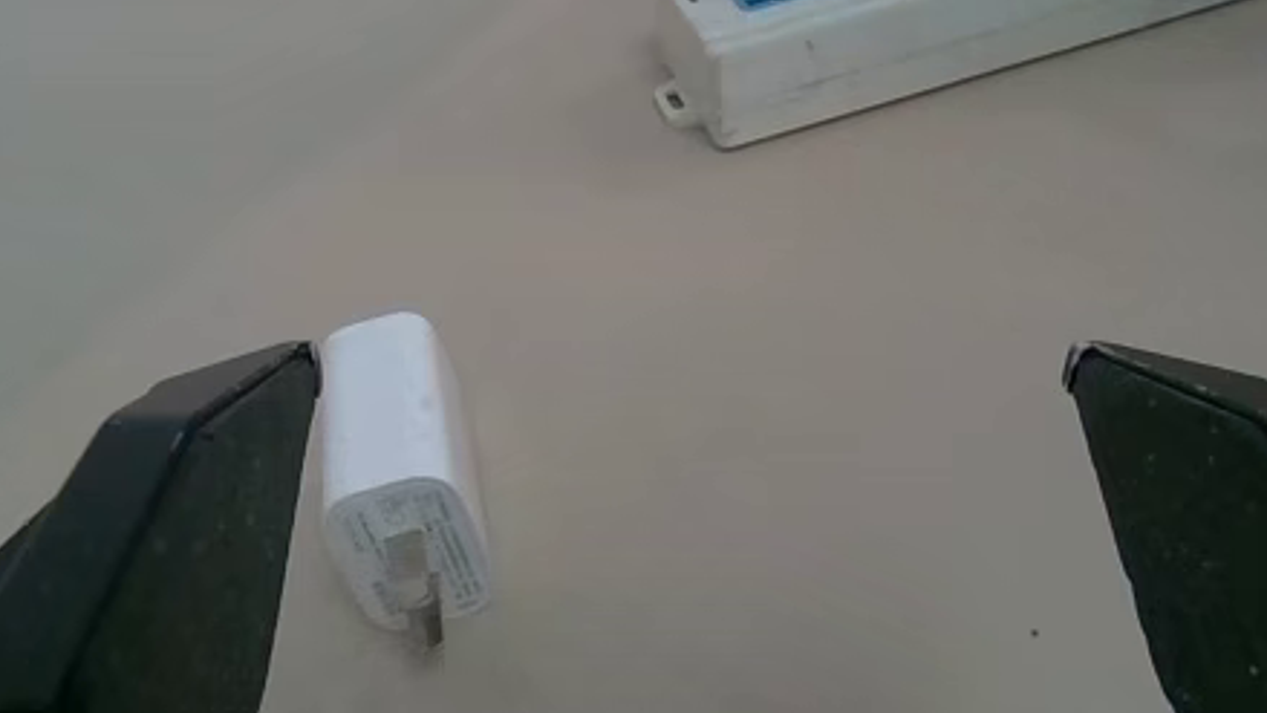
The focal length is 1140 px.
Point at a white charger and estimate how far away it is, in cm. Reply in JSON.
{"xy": [399, 518], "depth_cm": 20.8}
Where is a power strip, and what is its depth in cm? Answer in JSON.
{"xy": [867, 7], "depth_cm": 30.3}
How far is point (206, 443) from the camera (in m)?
0.076
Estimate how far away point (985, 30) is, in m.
0.314
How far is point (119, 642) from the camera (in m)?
0.063
